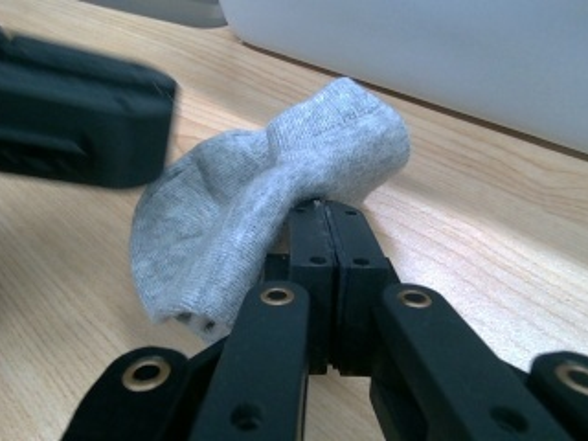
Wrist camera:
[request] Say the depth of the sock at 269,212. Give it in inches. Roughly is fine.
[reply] 3
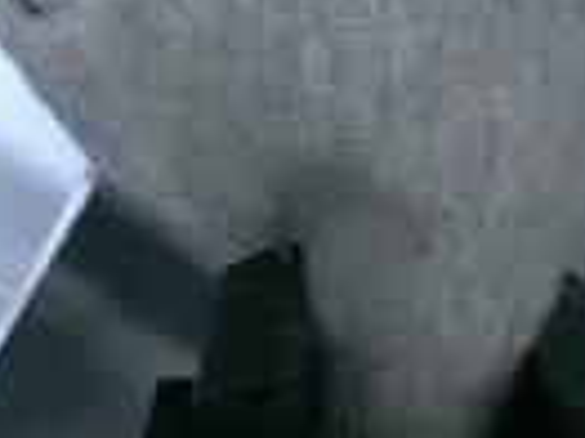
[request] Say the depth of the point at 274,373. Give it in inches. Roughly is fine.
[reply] 3
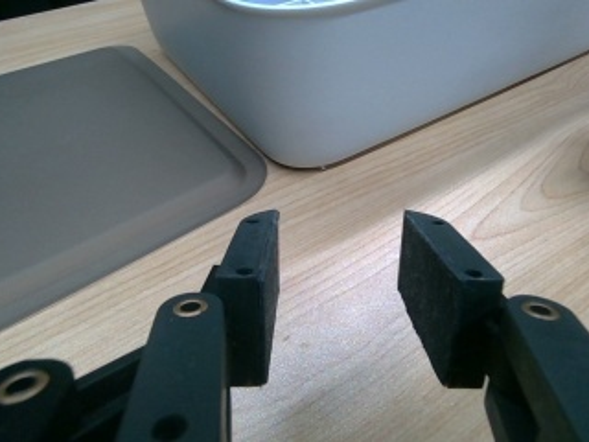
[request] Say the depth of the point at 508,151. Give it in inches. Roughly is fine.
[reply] 8
